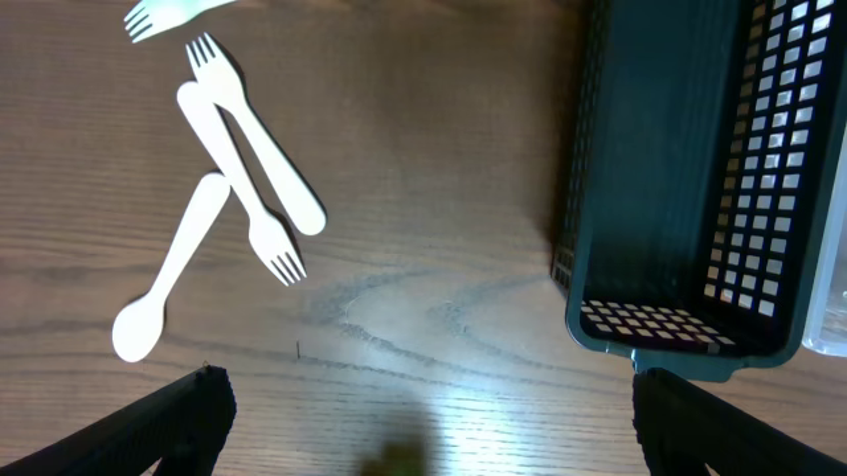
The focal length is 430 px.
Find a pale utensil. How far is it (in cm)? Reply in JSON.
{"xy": [219, 78], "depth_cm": 30.3}
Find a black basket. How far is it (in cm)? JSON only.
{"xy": [698, 177], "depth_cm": 30.6}
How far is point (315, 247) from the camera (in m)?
0.32
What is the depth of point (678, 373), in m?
0.23
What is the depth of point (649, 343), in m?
0.24
